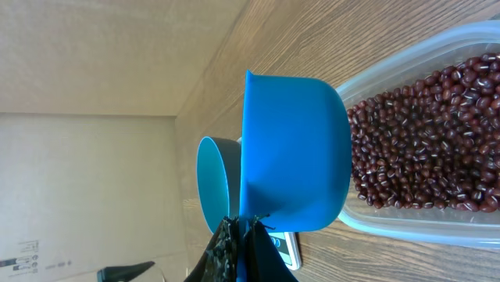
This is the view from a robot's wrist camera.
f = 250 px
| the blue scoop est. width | 5 cm |
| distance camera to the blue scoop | 10 cm |
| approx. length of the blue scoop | 7 cm |
